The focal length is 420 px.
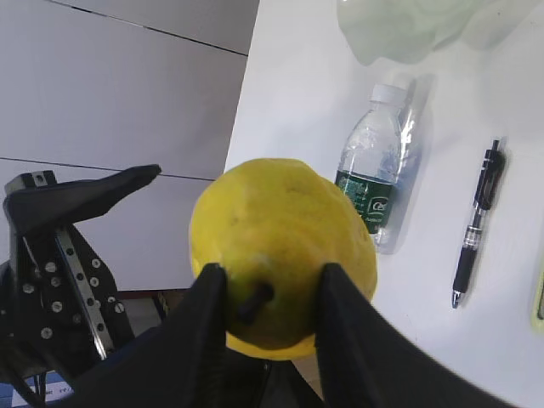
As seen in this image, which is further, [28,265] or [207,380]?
[28,265]

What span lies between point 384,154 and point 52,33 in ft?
3.070

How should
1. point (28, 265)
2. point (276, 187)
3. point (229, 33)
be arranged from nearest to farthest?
point (276, 187) < point (28, 265) < point (229, 33)

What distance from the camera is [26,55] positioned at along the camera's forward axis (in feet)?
3.310

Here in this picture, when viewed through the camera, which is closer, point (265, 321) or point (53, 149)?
point (265, 321)

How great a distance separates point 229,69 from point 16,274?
42.36 inches

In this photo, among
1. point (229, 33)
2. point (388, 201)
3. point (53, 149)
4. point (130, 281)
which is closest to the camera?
point (388, 201)

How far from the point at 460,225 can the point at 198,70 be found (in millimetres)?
997

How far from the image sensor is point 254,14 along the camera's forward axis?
123.9cm

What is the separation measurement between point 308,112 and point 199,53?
0.701 metres

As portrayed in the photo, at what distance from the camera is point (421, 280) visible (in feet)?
1.350

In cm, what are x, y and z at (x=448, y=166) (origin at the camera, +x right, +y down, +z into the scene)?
(16.5, -2.1, 39.6)

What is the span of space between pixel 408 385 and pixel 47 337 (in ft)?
0.908

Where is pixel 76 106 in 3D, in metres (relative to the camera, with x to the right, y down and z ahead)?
(-0.517, -0.214, 1.100)

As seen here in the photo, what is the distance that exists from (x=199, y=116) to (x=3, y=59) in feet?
1.651

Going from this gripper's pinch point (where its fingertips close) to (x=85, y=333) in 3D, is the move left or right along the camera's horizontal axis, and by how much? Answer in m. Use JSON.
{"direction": "left", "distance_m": 0.126}

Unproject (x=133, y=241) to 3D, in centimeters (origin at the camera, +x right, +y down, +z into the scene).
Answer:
(-43.4, 16.5, 129.2)

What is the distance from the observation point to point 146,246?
132.0 centimetres

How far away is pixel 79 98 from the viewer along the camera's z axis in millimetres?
1097

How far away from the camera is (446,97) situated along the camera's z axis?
1.330ft

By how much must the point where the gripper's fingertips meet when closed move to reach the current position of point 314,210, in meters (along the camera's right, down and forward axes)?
(0.014, -0.018, 0.012)

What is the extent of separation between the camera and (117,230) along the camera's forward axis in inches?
49.41

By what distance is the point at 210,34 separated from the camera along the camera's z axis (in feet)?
3.927

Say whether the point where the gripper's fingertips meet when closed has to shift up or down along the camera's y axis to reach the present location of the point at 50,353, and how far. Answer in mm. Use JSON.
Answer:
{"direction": "down", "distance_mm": 81}

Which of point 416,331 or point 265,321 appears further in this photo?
point 416,331

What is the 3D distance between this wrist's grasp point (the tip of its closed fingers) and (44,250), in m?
0.219

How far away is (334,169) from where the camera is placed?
0.548 m
